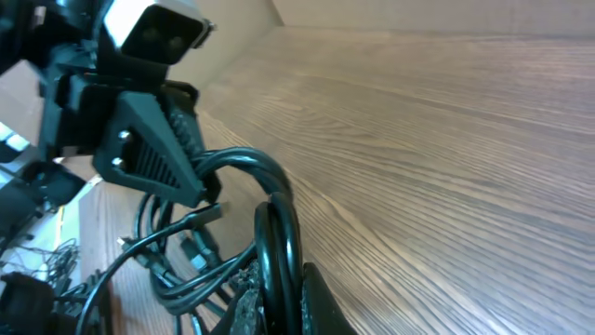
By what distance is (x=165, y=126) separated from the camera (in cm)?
18.7

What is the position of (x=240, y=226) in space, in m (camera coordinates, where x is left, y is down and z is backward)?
(0.086, 0.094, -0.472)

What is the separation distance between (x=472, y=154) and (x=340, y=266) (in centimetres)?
21.1

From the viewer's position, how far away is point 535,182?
1.019 feet

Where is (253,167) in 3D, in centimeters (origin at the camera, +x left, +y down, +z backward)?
(2.3, 0.1, -16.8)

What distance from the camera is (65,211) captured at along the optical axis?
269.0 cm

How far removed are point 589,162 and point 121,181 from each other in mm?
422

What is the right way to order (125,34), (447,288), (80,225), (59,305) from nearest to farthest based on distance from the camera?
(125,34) → (447,288) → (59,305) → (80,225)

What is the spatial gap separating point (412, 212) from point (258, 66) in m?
0.641

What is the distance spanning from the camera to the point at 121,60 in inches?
7.18

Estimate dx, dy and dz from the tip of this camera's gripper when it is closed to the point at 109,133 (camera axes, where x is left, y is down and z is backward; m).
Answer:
(0.117, -0.056, -0.095)

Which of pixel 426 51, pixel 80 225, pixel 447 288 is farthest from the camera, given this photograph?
pixel 80 225

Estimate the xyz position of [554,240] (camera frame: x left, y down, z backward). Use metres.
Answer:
(-0.236, 0.068, -0.272)

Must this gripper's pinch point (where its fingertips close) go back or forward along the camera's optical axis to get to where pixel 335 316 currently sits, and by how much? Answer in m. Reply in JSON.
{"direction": "back", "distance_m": 0.035}

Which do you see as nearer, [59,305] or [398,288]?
[398,288]

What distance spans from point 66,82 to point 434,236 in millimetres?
343

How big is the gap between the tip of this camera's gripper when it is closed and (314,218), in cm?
32.3

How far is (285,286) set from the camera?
79mm

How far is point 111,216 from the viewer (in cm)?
69.5

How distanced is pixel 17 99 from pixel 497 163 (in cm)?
95.6

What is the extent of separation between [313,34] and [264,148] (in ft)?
1.335

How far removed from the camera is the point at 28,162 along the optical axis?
265.1 cm

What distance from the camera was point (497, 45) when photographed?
1.521ft

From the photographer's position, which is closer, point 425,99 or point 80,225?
point 425,99

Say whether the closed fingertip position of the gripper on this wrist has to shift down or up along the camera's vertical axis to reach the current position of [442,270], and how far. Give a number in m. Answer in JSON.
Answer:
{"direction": "down", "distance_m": 0.069}

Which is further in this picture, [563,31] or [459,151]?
[563,31]

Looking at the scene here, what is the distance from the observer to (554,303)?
0.245 m
